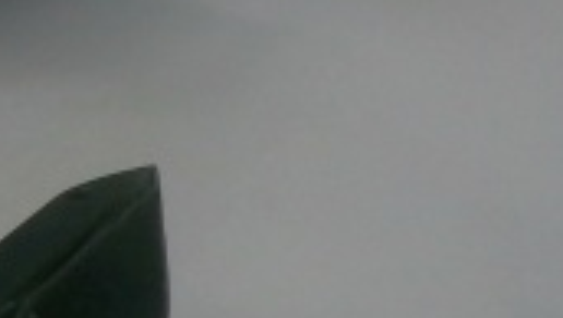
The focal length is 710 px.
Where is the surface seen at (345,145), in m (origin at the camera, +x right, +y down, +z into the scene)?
(0.023, -0.005, 0.255)

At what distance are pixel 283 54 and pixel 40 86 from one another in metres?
0.103

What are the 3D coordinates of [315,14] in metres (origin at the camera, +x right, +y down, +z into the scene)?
(0.017, -0.066, 0.328)

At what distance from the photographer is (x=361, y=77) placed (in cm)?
28.4

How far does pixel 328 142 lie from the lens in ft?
0.845

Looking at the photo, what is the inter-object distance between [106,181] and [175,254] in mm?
141

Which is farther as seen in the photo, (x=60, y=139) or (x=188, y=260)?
(x=60, y=139)

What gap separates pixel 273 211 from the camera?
23.6cm

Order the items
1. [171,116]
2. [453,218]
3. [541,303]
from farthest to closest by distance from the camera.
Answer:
1. [171,116]
2. [453,218]
3. [541,303]

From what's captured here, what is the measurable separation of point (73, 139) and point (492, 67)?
0.539 ft

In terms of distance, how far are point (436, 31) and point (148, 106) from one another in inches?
4.84

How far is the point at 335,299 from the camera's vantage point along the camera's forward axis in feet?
0.669

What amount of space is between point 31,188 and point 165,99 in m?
0.061

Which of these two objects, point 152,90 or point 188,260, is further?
point 152,90

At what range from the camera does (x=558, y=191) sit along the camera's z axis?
217 mm

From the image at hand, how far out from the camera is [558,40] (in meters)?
0.280

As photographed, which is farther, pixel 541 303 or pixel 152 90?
pixel 152 90

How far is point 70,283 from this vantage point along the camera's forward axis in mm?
73

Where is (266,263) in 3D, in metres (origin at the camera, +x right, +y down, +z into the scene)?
(-0.004, 0.032, 0.219)

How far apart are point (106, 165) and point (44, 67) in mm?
84

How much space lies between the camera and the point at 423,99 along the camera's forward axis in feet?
0.873

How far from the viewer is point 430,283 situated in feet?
0.658

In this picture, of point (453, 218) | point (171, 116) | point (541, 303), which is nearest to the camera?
point (541, 303)
